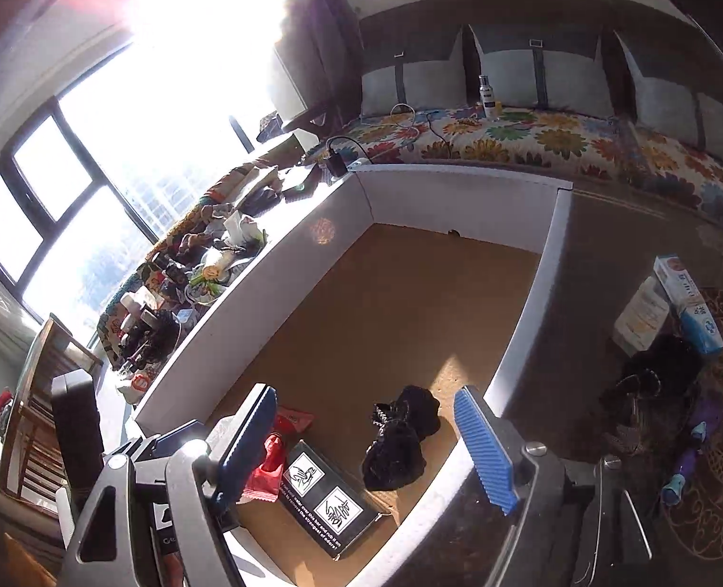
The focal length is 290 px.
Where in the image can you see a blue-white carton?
(690, 304)

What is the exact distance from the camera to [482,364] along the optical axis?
25.5 cm

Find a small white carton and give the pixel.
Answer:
(643, 318)

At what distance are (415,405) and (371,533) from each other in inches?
4.76

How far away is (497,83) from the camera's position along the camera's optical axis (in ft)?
2.728

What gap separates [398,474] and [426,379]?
0.104 metres

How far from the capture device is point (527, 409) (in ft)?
0.696

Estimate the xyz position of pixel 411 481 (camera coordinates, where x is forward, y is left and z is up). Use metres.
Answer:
(0.176, -0.036, -0.135)

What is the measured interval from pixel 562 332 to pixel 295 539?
330 mm

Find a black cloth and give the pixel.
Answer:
[651, 390]

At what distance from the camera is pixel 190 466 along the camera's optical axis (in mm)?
61

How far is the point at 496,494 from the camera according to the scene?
0.216ft

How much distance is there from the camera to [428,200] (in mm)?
373

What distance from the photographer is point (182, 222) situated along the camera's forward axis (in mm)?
981

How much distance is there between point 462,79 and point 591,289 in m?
1.188

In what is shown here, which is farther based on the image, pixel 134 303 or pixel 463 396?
pixel 134 303

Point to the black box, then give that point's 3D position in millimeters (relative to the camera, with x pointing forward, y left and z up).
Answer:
(329, 503), at (188, 26, -167)

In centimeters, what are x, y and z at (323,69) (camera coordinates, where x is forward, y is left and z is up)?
(125.0, 20.9, 124.2)

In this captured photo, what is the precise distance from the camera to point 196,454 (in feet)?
0.217

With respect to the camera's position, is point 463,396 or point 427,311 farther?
point 427,311

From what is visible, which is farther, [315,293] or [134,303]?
[134,303]
